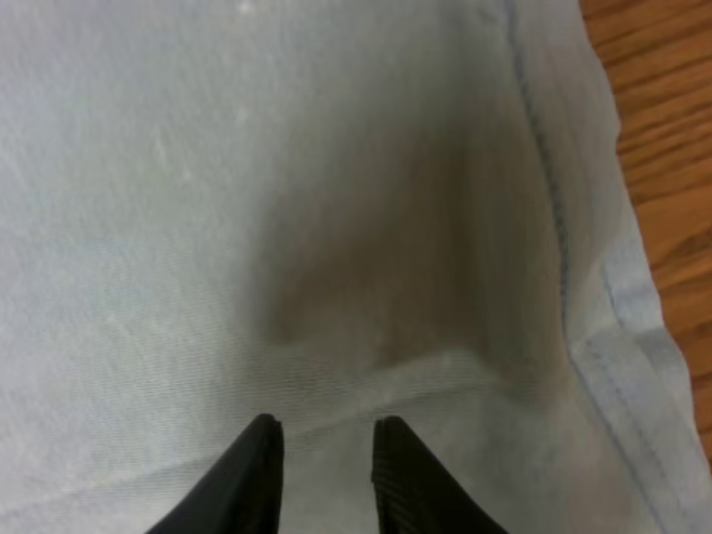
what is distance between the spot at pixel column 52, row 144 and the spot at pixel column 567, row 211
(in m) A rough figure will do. 0.12
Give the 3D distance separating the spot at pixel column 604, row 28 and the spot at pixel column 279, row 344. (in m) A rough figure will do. 0.10
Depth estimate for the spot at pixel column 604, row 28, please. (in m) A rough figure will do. 0.10
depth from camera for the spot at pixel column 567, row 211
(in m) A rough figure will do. 0.10
